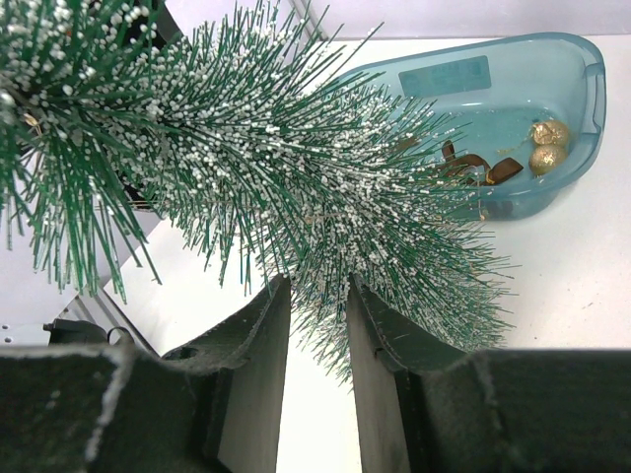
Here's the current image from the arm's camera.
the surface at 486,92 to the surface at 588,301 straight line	31.4 cm
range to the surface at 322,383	43.2 cm
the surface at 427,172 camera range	15.1 cm
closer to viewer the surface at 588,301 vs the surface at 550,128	the surface at 588,301
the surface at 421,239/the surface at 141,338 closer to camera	the surface at 421,239
